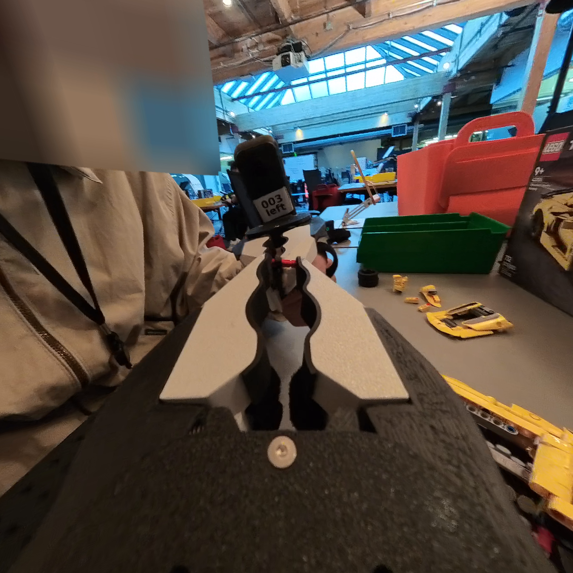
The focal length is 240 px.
Which of point (231, 238) and point (23, 394) is the camera farther from?
Point (231, 238).

Is point (399, 13) more in the foreground than point (7, 200)?
No.

I want to know how far point (521, 108) is from the camera. Give it in centimetres.
383 centimetres.

